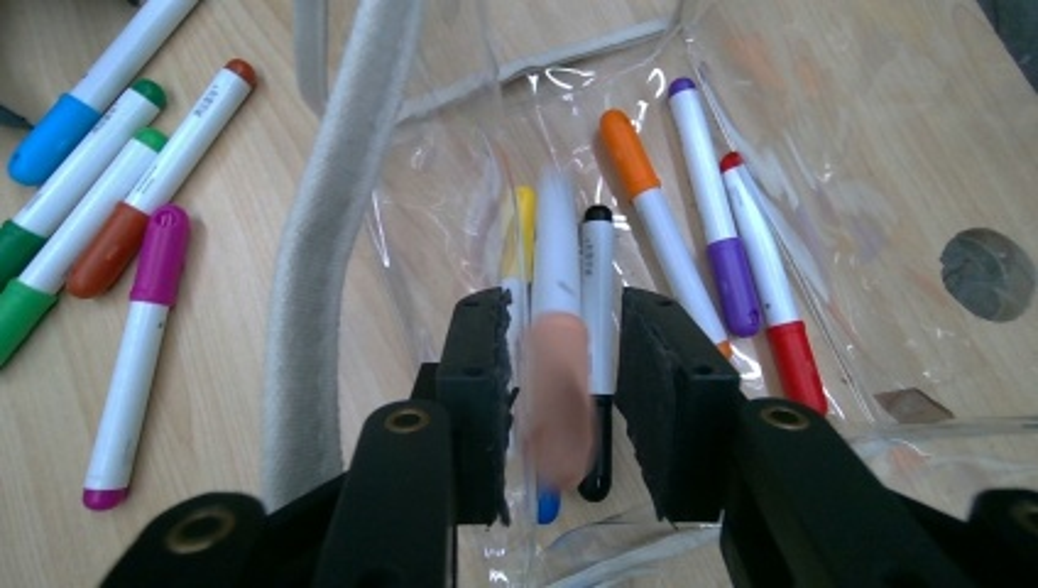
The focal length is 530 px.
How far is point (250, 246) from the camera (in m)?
0.257
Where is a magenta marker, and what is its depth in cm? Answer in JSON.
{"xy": [153, 295], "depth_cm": 23.6}
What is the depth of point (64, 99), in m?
0.250
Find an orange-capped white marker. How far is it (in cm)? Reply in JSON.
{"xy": [620, 140], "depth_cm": 26.2}
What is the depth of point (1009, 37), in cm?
30.1
